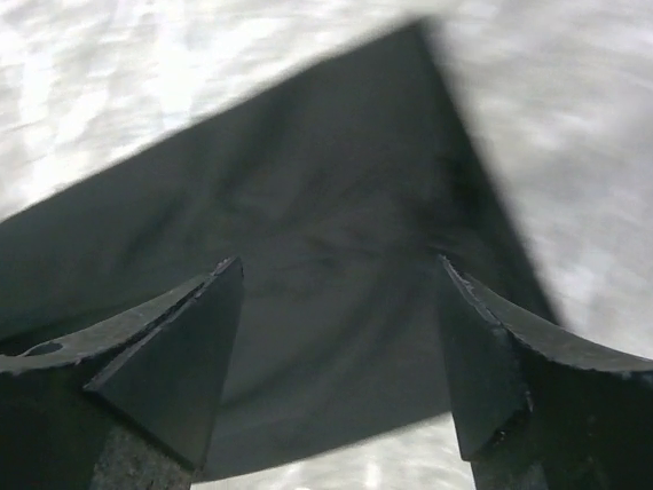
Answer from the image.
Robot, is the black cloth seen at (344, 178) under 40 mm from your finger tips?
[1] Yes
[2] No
2
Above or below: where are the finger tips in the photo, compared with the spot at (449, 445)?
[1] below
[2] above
2
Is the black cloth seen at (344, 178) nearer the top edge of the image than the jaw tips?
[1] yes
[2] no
1
